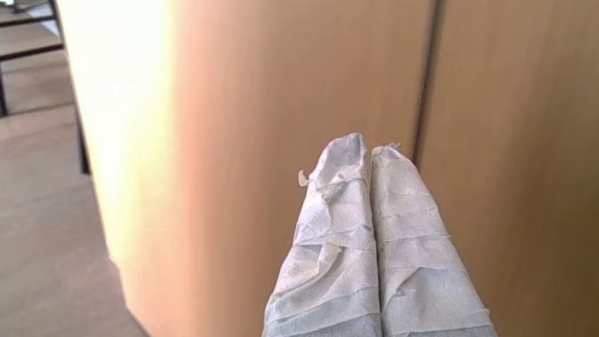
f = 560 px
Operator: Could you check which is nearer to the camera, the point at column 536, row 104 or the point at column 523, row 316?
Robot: The nearer one is the point at column 536, row 104.
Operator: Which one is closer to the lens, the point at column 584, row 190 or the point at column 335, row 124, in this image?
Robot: The point at column 584, row 190, by the look of it.
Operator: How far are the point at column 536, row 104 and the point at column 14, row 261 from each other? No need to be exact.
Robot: Approximately 1.49 metres.
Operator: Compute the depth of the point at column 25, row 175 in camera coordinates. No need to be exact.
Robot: Estimated at 1.85 metres.
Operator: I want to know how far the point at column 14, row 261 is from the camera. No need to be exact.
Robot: Looks like 1.48 metres.
